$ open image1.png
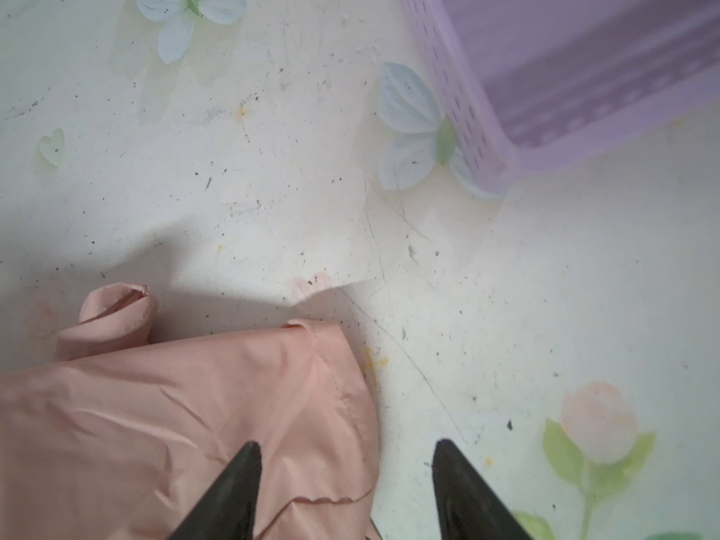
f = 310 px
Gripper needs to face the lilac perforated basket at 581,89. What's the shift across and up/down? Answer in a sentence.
Relative to where the gripper currently aims, the lilac perforated basket at 581,89 lies 14.4 centimetres to the right and 10.1 centimetres up.
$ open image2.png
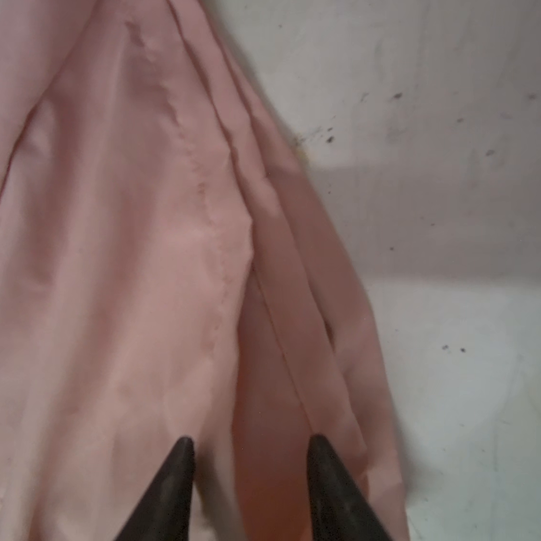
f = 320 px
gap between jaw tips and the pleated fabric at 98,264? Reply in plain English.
Straight-line range from the fingertips to the pleated fabric at 98,264: 8.9 centimetres.
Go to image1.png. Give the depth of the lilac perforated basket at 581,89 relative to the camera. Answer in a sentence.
Looking through the camera, the lilac perforated basket at 581,89 is about 18.4 centimetres away.
